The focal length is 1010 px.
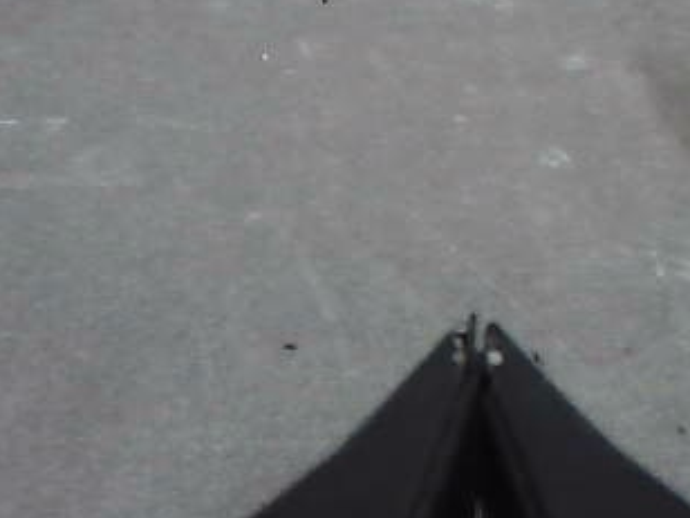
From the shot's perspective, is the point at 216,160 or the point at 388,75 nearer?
the point at 216,160

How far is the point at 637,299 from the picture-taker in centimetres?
31.8

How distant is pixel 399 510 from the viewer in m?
0.088

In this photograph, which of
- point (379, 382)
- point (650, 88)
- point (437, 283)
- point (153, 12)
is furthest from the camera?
point (153, 12)

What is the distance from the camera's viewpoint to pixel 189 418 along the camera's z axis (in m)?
0.281

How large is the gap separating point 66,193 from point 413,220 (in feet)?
0.384

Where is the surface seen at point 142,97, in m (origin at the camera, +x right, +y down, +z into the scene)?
(-0.079, -0.064, 0.410)

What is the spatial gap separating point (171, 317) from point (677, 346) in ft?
0.494

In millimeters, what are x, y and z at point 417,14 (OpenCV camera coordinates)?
(34, -116, 475)

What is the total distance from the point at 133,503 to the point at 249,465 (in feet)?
0.093

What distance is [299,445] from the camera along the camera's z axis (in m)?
0.273

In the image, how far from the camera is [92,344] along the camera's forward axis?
0.303m

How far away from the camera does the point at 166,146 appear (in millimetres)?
382

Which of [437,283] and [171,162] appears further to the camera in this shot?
[171,162]

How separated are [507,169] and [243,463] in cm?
15.9

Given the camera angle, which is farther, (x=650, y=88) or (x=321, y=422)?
(x=650, y=88)

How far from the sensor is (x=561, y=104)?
41.3cm

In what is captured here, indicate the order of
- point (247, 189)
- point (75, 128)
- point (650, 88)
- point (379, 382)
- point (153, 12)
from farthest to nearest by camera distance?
point (153, 12) > point (650, 88) > point (75, 128) > point (247, 189) > point (379, 382)

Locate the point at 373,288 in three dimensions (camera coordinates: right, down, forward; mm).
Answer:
(9, 9, 321)

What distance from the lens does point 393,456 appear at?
0.097 meters

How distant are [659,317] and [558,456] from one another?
0.754ft

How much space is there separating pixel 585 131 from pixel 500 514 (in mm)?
312

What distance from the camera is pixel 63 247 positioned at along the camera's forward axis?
33.7cm
